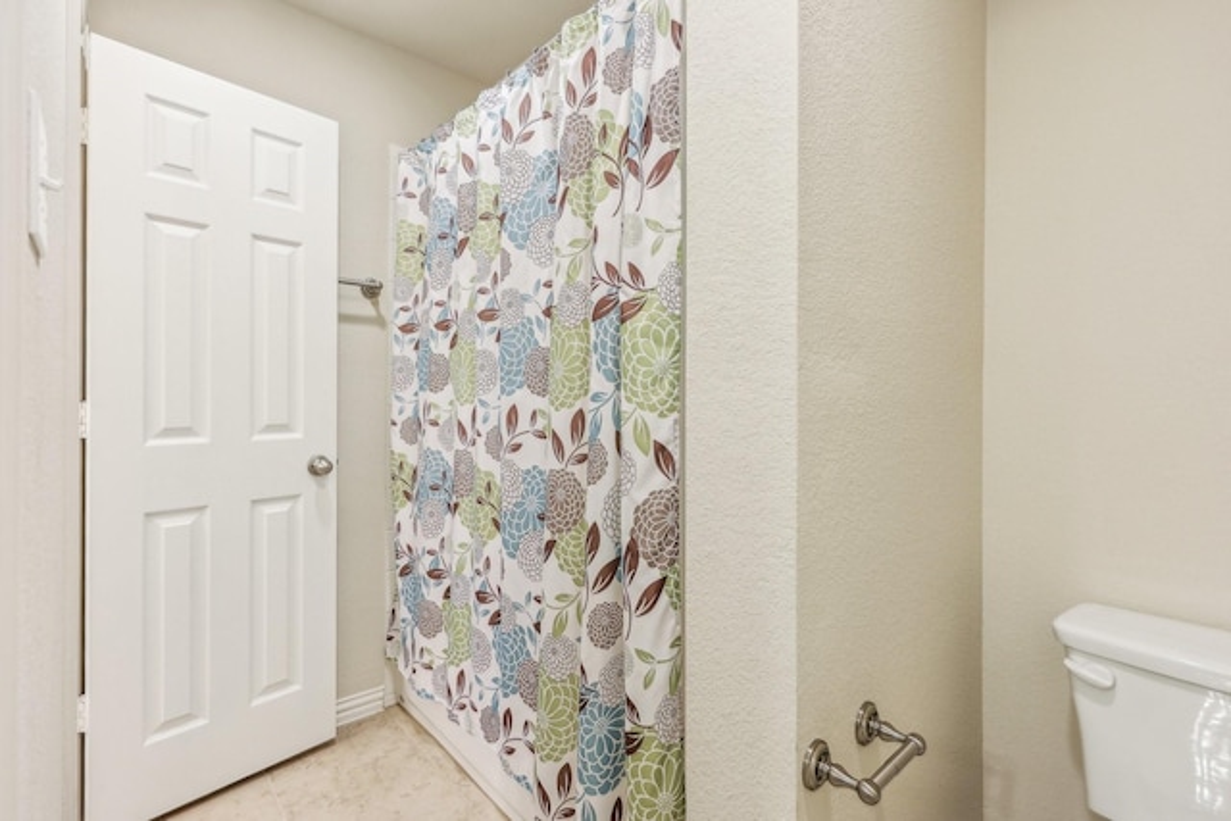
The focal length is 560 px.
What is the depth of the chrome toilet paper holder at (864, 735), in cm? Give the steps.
Opposite edges: (877, 708), (803, 787)
Physical size ≈ 13.7 cm
Size in pixels = sqrt((877 - 803)^2 + (787 - 708)^2) = 108 px
Distance = focal length * physical size / size in pixels = 560 * 13.7 / 108 = 71.0 cm
